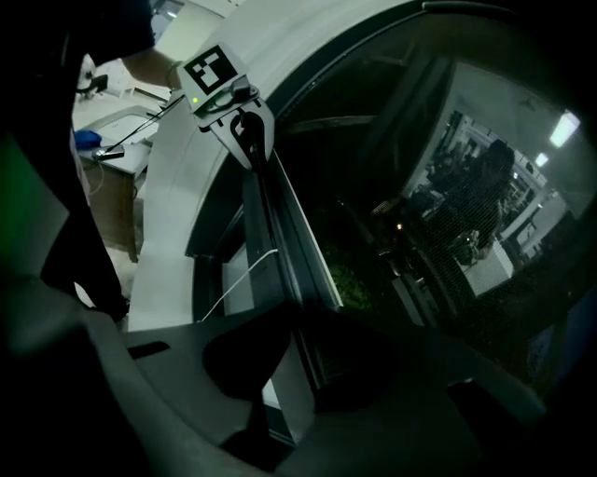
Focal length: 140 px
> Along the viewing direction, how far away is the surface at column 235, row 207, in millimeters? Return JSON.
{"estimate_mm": 453}
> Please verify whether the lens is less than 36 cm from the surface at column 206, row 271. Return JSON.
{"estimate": false}
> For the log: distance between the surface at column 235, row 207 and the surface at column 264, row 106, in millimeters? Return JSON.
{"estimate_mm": 339}
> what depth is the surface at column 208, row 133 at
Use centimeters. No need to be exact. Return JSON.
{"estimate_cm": 31}
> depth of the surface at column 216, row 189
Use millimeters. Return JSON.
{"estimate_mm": 391}
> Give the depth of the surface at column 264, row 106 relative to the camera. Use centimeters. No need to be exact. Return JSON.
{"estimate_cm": 18}
